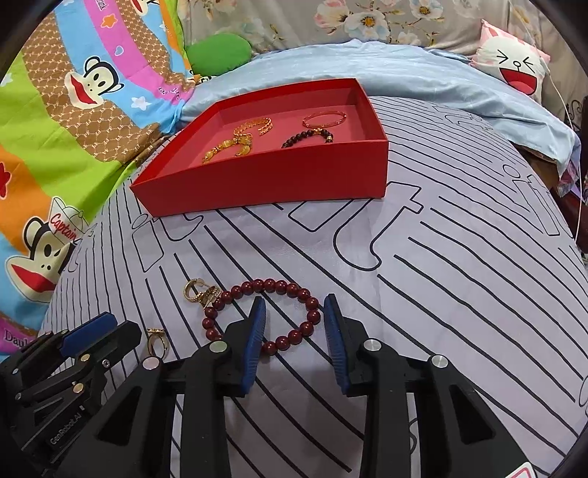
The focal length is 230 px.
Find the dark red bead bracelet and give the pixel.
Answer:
(272,313)

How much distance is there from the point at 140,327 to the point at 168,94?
686 mm

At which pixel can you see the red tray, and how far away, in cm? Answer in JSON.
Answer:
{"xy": [279, 180], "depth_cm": 16.6}

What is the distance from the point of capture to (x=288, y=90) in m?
0.298

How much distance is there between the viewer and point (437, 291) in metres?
0.115

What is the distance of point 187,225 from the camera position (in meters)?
0.200

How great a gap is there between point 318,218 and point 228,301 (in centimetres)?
8.8

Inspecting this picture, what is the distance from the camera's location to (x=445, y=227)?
0.139m

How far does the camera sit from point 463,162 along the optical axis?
176 mm

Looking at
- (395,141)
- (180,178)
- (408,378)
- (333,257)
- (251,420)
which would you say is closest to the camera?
(408,378)

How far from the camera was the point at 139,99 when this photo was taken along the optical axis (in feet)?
1.352

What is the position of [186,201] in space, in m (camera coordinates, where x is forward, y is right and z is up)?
(0.194, -0.102, 0.043)

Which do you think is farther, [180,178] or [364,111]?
[364,111]

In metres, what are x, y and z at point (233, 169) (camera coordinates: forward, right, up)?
(0.159, -0.046, 0.058)

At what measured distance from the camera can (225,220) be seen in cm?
19.0

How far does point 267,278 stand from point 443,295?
4.33 inches

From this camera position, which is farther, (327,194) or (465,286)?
(327,194)

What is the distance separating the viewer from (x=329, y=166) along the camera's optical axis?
0.149 m

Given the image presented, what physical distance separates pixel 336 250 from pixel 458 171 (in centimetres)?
15.4
